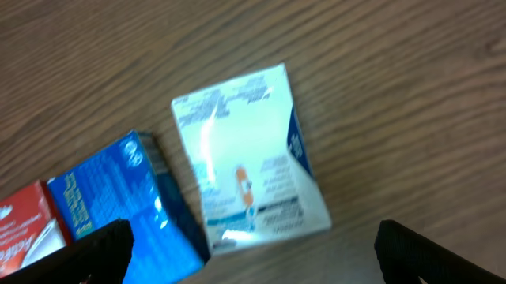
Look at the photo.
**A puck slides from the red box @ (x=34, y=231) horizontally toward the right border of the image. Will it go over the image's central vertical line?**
yes

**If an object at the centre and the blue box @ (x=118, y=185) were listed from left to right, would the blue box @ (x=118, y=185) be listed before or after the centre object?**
before

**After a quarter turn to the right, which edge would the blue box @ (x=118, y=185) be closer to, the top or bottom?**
top

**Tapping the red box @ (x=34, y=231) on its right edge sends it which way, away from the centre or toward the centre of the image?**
away from the centre

